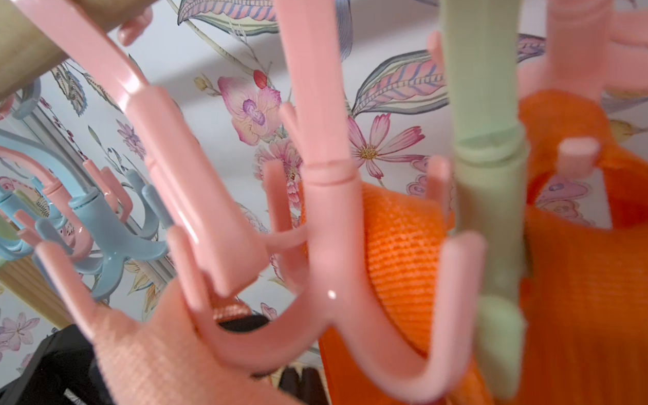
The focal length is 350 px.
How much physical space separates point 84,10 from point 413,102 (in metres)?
0.27

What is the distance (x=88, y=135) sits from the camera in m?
0.57

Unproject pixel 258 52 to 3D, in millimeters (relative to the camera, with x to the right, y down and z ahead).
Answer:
(-65, -137, 329)

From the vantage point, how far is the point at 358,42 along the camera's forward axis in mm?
289

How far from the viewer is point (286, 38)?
0.195 feet

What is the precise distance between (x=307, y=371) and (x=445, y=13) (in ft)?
0.27

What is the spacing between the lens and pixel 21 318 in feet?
1.96

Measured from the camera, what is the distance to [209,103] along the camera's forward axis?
405 millimetres

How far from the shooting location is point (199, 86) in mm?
393

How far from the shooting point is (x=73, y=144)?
0.62m

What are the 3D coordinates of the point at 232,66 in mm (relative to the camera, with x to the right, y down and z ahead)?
(-98, -134, 353)

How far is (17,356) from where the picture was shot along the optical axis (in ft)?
1.95

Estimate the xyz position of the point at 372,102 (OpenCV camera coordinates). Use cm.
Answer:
(4.3, -8.7, 32.0)

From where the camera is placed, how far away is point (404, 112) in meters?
0.31

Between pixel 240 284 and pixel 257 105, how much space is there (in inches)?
13.11
